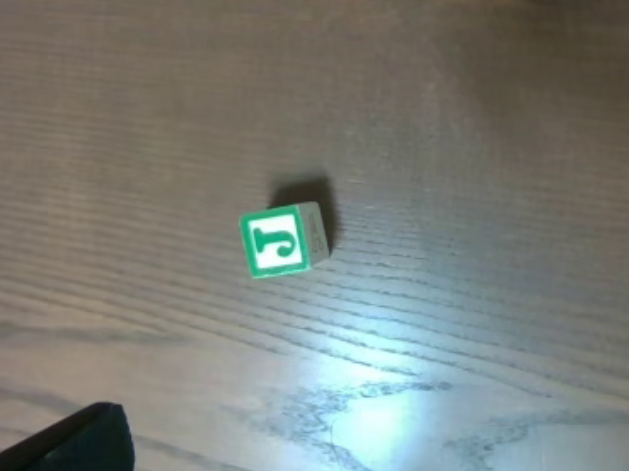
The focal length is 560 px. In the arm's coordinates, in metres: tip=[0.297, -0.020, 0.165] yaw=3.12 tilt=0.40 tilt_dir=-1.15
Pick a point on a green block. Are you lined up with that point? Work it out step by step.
Green block: at (285, 244)
Spot straight below the gripper: (442, 275)
Gap right in the image ≈ -0.067 m
Gap up in the image ≈ 0.017 m
Image right, in the arm's axes = (cos(yaw), sin(yaw)) = (cos(3.12), sin(3.12)) = (-1.000, 0.022)
Image up, in the arm's axes = (-sin(yaw), cos(yaw)) = (-0.022, -1.000)
Move = gap right * image right + gap up * image up = -0.067 * (-1.000, 0.022) + 0.017 * (-0.022, -1.000) = (0.067, -0.018) m
Goal = tip + move = (0.297, -0.020) + (0.067, -0.018) = (0.364, -0.038) m
Distance to move = sqrt(0.067^2 + (-0.018)^2) = 0.069 m
Lined up (within 0.02 m)? 0.069 >= 0.02, so no
